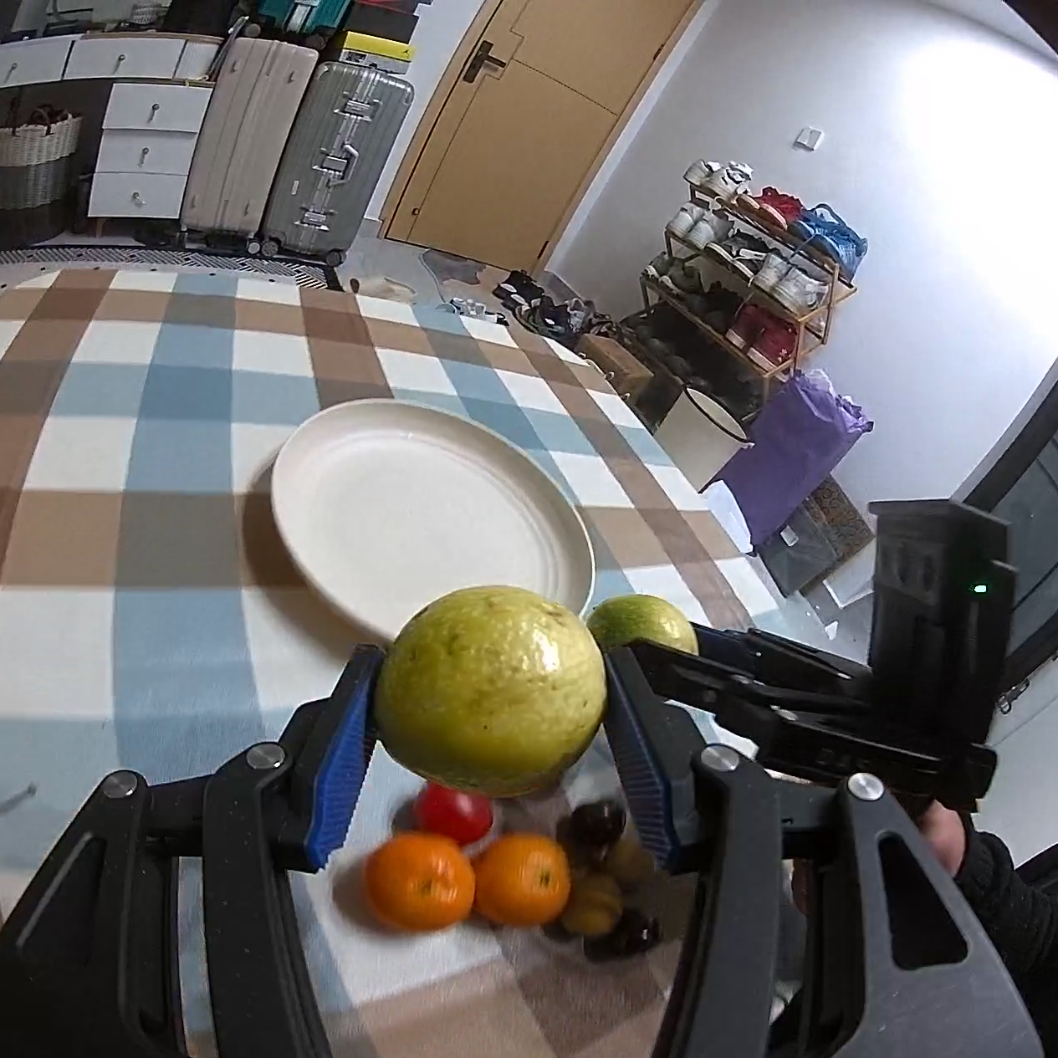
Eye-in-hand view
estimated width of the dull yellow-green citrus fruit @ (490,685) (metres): 0.047
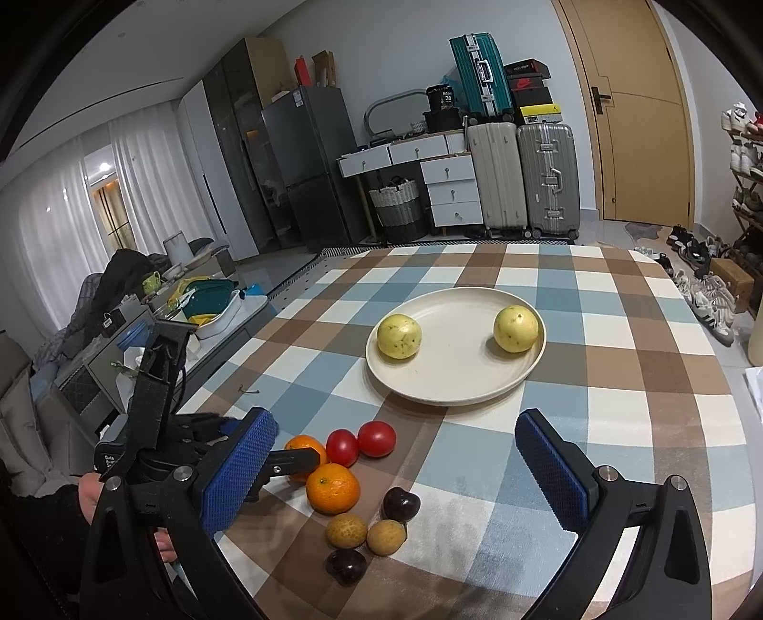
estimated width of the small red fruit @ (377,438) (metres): 0.030
